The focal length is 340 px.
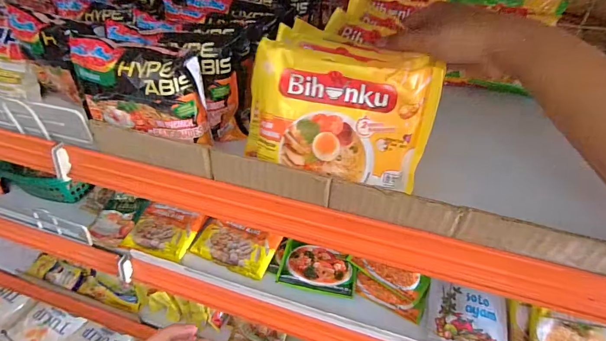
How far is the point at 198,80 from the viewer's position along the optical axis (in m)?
0.287

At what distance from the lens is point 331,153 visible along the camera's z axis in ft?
0.892

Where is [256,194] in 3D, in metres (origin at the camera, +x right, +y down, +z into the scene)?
(-0.044, 0.022, 0.320)

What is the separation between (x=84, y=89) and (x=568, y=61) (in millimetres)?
407

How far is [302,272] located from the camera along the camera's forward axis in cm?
45.6

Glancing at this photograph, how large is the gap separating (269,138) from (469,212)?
16.4 cm

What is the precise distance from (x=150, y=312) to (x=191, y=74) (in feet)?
1.909

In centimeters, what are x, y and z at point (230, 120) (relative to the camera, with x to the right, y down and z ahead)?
(-7.7, -5.3, 36.1)

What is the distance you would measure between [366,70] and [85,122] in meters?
0.277

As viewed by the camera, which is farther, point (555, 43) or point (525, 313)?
point (525, 313)

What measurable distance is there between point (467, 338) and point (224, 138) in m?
0.358

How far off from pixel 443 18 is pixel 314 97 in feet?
0.487

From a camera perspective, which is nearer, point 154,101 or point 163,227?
point 154,101

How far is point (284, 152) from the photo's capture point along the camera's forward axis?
282 millimetres

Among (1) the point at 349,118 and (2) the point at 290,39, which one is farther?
(2) the point at 290,39

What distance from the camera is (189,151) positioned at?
12.13 inches

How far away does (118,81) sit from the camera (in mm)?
289

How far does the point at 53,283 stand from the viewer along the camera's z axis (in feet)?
2.406

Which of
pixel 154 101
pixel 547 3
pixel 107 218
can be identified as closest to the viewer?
pixel 154 101

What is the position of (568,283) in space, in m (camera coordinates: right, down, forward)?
(0.198, 0.084, 0.254)

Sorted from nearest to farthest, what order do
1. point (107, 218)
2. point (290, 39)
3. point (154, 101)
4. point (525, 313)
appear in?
point (154, 101) → point (290, 39) → point (525, 313) → point (107, 218)

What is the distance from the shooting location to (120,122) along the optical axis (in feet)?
1.040

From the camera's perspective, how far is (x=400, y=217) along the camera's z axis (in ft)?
0.889
